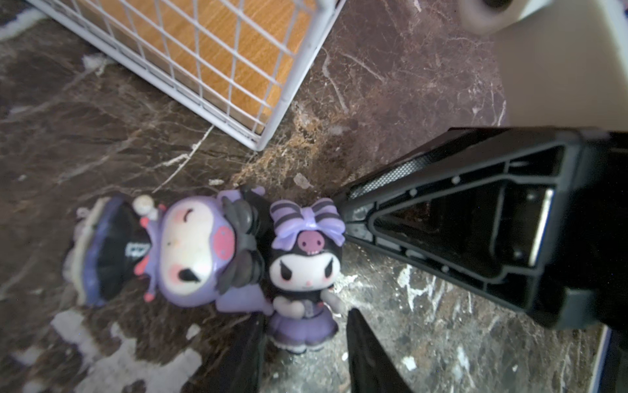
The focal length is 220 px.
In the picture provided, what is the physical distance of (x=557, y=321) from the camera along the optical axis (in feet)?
0.260

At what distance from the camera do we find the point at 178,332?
0.307 feet

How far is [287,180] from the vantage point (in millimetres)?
122

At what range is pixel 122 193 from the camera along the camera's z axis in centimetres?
9.4

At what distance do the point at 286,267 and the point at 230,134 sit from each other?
0.217ft

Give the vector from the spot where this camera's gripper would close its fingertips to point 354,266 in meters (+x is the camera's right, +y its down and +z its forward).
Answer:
(0.028, -0.011, 0.035)

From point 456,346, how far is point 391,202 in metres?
0.129

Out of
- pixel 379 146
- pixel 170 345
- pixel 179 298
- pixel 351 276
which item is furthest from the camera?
pixel 379 146

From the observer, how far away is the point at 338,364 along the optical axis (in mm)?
118

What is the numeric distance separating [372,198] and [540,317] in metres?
0.076

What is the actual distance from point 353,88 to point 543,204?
4.51 inches

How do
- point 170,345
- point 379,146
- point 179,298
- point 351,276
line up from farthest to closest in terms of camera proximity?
point 379,146 → point 351,276 → point 170,345 → point 179,298

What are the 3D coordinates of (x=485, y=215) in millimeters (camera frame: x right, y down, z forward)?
(75, 8, 92)

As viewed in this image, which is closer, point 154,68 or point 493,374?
point 154,68

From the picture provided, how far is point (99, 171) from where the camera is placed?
92 mm

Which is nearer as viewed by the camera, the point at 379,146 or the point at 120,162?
the point at 120,162

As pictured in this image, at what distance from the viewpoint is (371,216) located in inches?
3.69

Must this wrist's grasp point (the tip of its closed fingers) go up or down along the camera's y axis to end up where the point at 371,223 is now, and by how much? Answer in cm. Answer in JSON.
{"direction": "up", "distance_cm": 3.9}

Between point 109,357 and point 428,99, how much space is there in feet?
0.780

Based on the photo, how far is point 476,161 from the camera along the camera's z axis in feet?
0.267

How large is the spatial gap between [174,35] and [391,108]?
137mm

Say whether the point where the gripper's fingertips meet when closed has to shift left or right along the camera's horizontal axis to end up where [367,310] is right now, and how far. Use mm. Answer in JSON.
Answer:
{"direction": "right", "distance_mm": 35}

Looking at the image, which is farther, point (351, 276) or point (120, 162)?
point (351, 276)

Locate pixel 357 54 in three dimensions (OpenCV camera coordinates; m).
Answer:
(0.035, -0.094, 0.156)

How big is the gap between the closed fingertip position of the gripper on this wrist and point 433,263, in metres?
0.060

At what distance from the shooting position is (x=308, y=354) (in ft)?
0.370

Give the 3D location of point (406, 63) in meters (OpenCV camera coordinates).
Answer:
(0.079, -0.099, 0.175)
